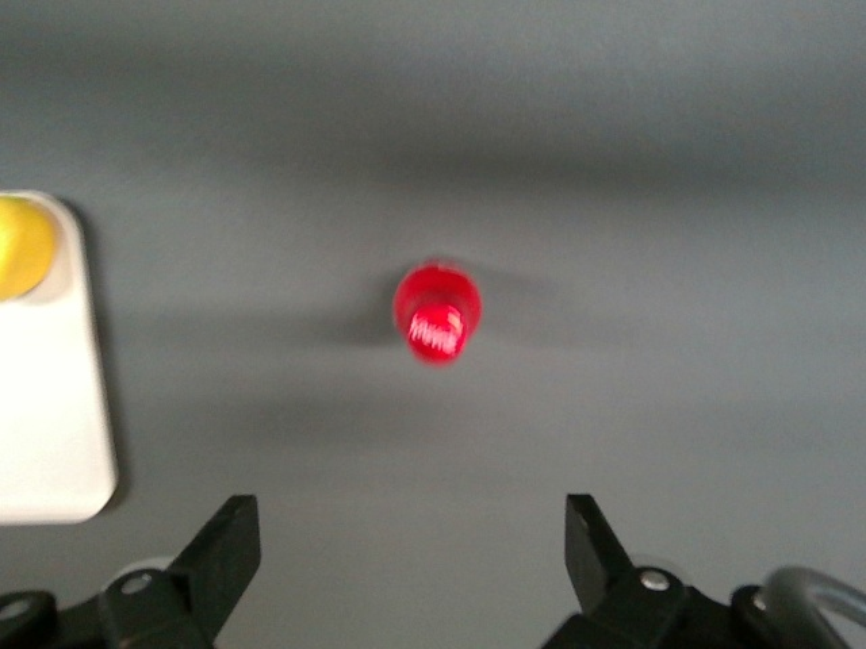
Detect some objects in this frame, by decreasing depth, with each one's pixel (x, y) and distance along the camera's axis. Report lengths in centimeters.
1. white tray: [57, 456]; 41.9 cm
2. yellow object: [27, 238]; 36.1 cm

